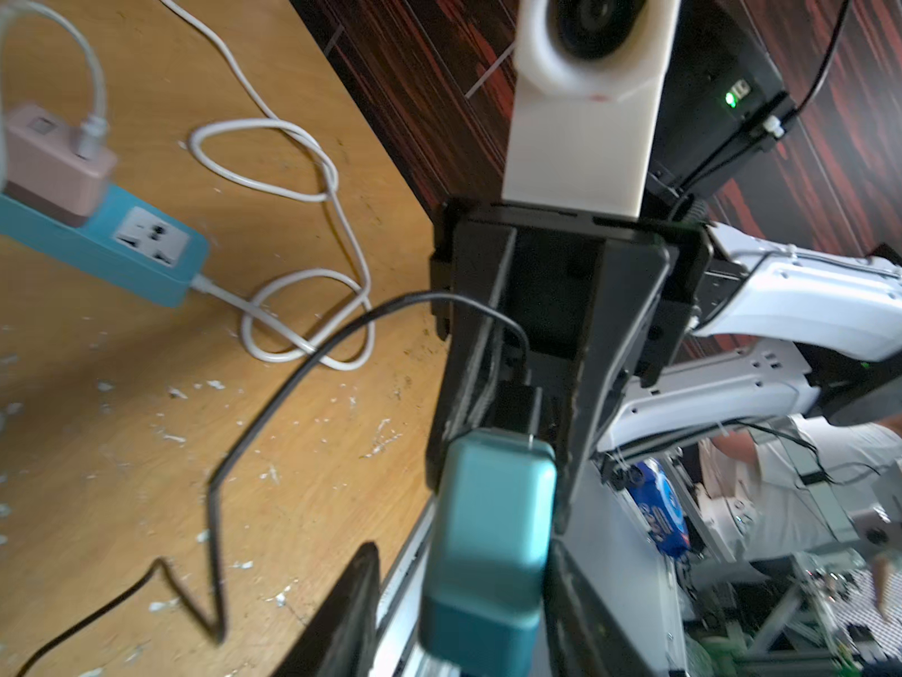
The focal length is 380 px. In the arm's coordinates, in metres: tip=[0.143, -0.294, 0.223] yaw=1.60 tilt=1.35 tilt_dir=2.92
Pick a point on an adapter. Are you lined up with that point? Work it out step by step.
Adapter: pixel (490, 545)
Spot straight below the gripper: (454, 557)
Error right in the image ≈ -0.009 m (as if seen from straight overhead; perspective puts the point's pixel right of the landing spot)
Error up in the image ≈ -0.004 m
Image right, in the arm's axes = (cos(yaw), sin(yaw)) = (cos(1.60), sin(1.60)) = (-0.029, 1.000)
Image up, in the arm's axes = (-sin(yaw), cos(yaw)) = (-1.000, -0.029)
Move = error right · image right + error up · image up = -0.009 · (-0.029, 1.000) + (-0.004) · (-1.000, -0.029) = (0.004, -0.009) m
Target = tip + move = (0.143, -0.294) + (0.004, -0.009) = (0.147, -0.303) m
Distance to move = √(0.004² + (-0.009)²) = 0.010 m
Lined up (within 0.02 m)? 0.010 < 0.02, so yes
